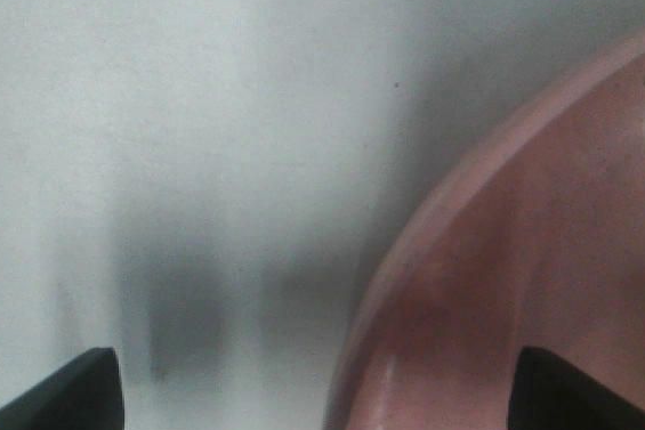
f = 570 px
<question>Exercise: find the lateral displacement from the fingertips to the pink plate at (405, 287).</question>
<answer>0.8 in right.</answer>
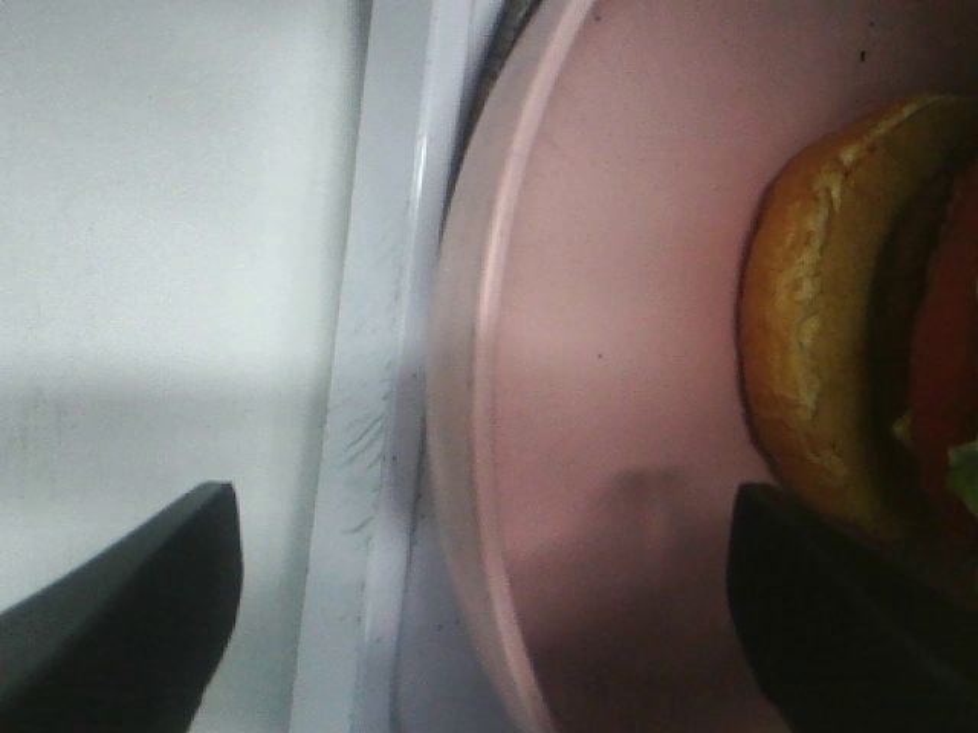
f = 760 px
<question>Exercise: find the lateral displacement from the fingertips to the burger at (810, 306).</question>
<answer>2.9 in right.</answer>
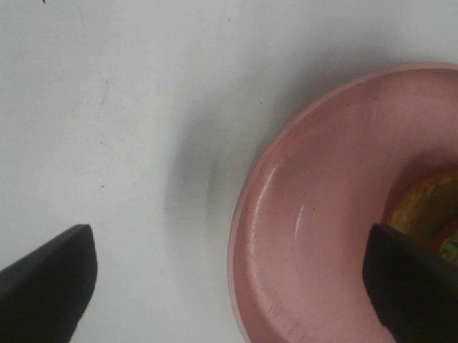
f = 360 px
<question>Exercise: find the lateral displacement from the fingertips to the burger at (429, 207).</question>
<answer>4.6 in right.</answer>
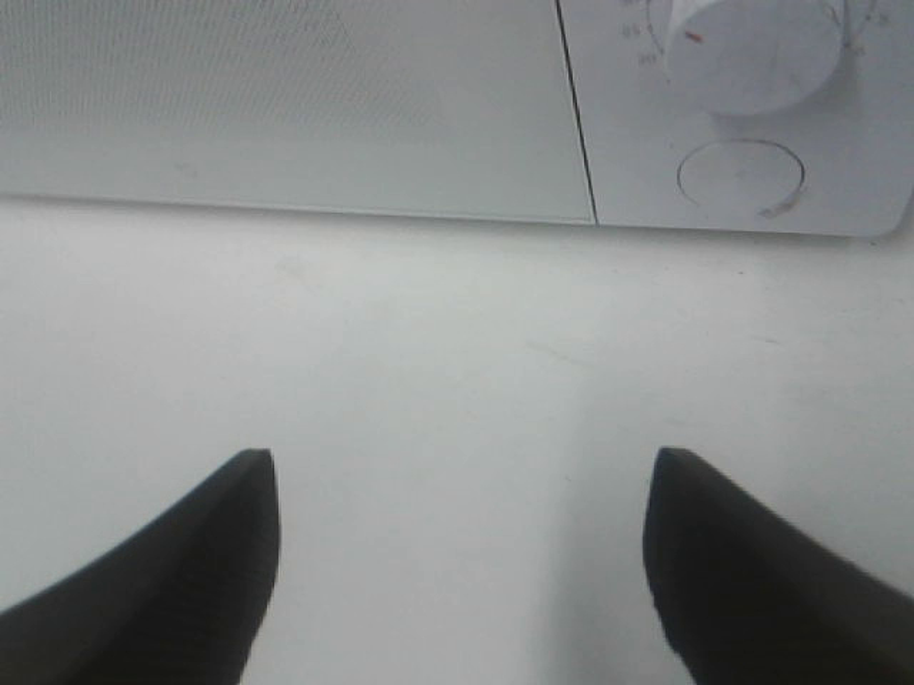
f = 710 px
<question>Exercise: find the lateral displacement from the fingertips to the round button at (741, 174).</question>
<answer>3.5 in right.</answer>
